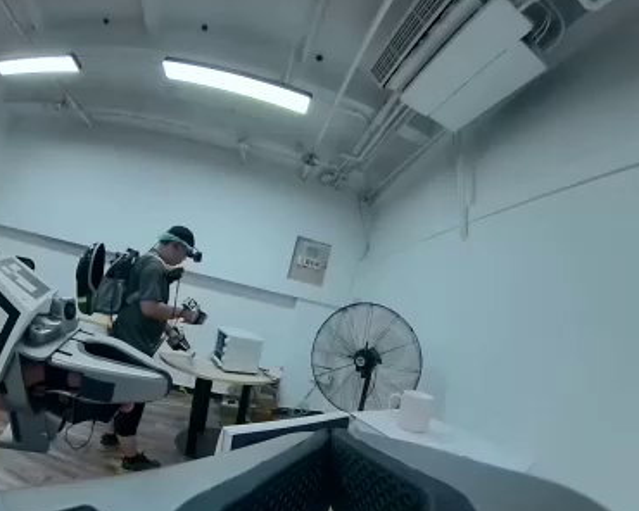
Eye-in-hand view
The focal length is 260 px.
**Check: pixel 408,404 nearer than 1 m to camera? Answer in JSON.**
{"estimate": true}

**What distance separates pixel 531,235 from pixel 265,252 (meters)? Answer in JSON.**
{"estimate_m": 2.77}

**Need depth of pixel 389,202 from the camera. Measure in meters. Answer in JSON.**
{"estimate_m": 3.12}

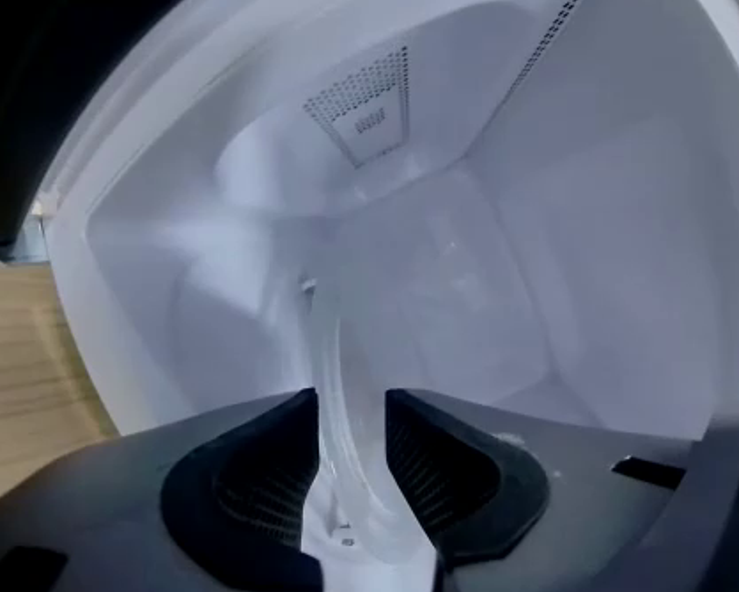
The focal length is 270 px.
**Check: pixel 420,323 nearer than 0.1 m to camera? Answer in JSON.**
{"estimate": false}

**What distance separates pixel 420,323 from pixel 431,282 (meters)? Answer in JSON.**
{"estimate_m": 0.05}

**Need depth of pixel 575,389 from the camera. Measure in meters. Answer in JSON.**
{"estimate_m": 0.24}

